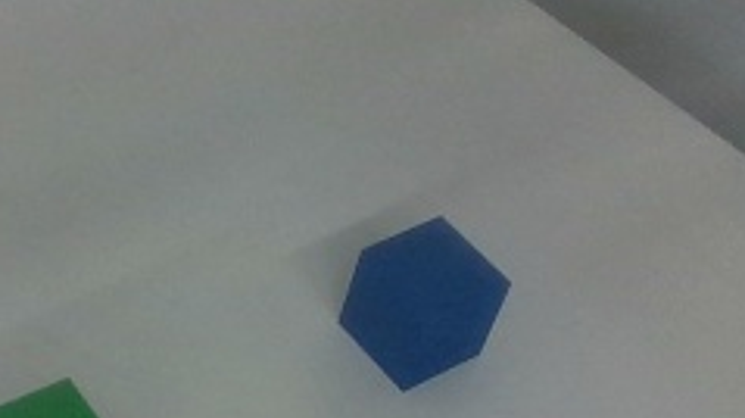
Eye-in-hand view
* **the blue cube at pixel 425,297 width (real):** 7.0 centimeters
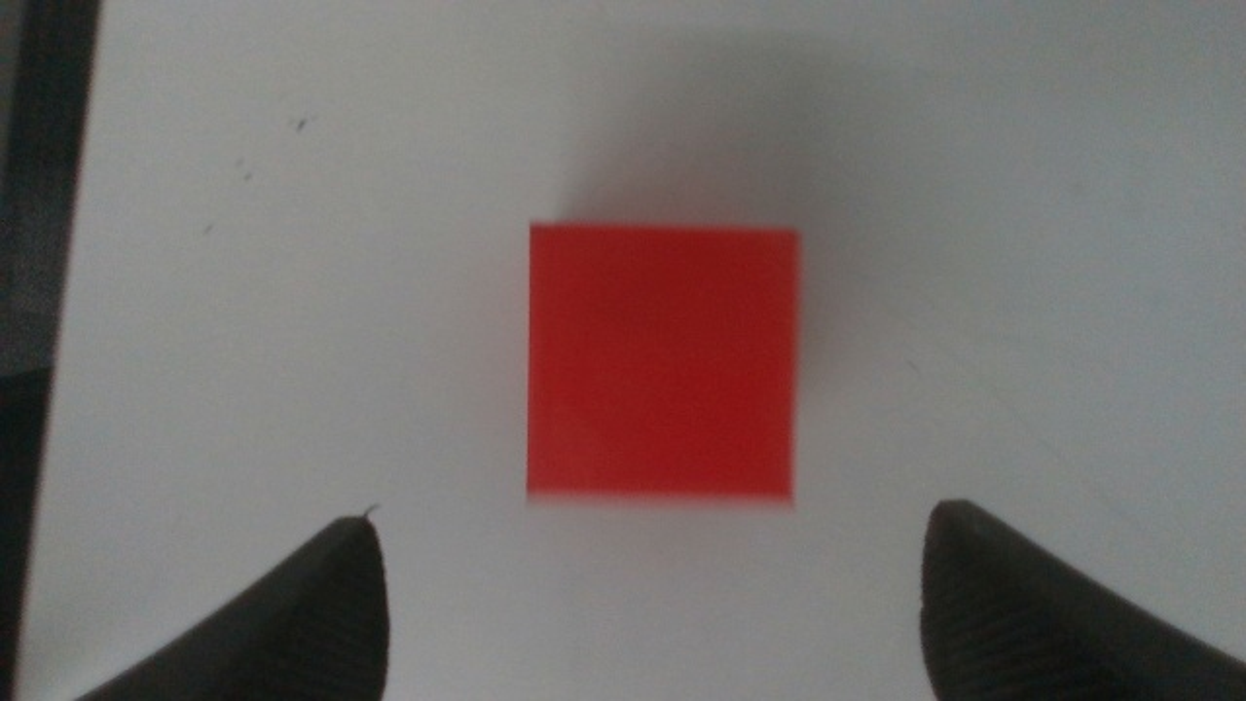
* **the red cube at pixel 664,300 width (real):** 4.9 centimeters
